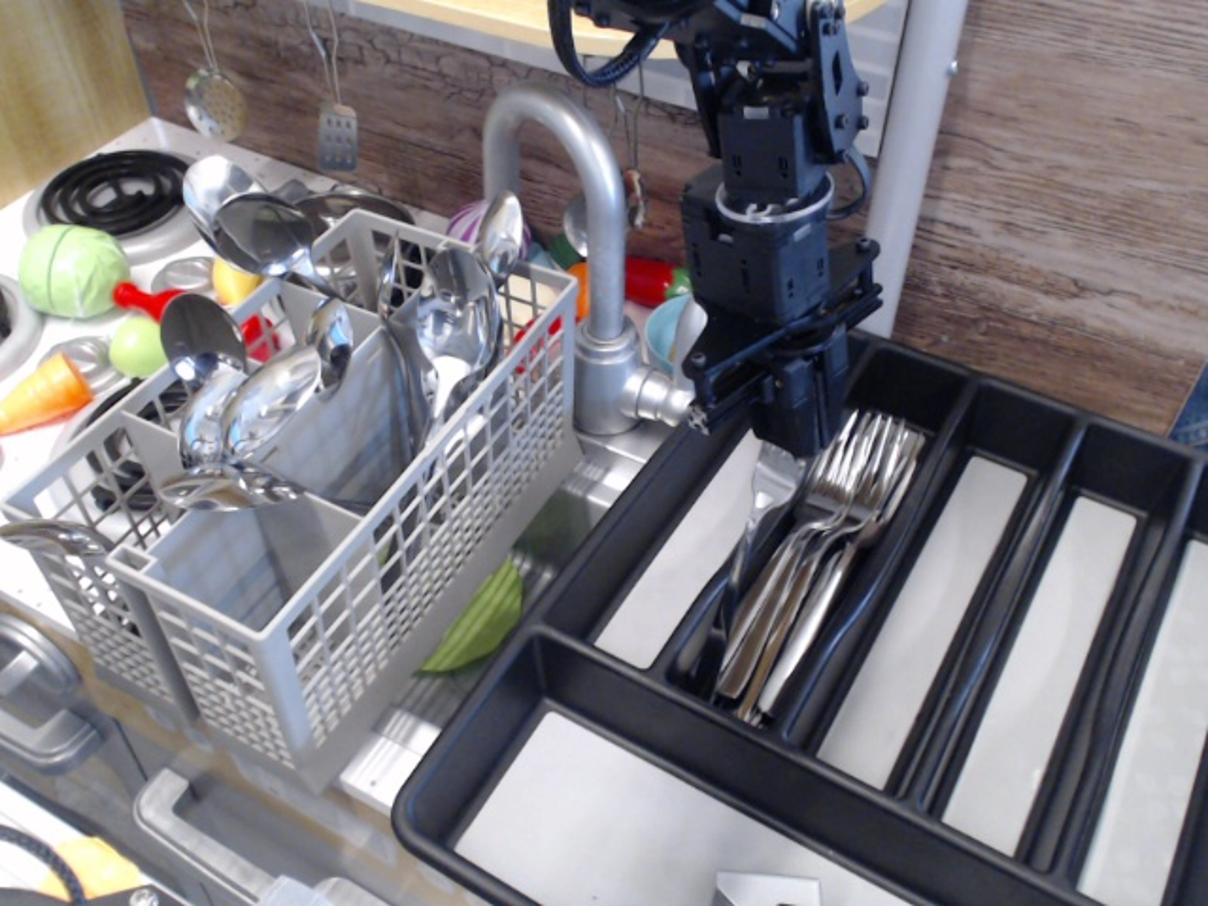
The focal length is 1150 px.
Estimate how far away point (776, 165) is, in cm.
37.7
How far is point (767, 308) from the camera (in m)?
0.410
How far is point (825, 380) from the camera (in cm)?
44.0
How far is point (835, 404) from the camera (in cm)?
44.8
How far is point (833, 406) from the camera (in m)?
0.448
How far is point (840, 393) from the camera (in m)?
0.447
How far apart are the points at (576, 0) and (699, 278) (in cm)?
13.6
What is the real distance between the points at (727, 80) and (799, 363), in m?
0.103
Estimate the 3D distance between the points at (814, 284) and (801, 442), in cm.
6.4
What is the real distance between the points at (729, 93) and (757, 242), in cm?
5.0
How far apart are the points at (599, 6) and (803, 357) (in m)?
0.166
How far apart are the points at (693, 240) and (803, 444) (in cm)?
9.0
